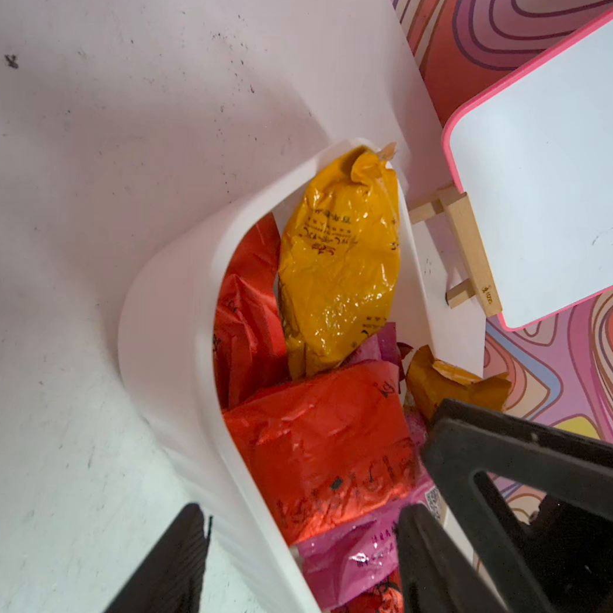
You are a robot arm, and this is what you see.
Q1. In the wrist camera image, what side-to-side and up-down translation aligns the tool tip with the small wooden stand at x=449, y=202?
A1. Move 5.2 in to the right and 0.3 in up.

Q2. Tell me the along-axis distance from the gripper's tips to the small wooden stand.
A2. 11.4 in from the fingertips.

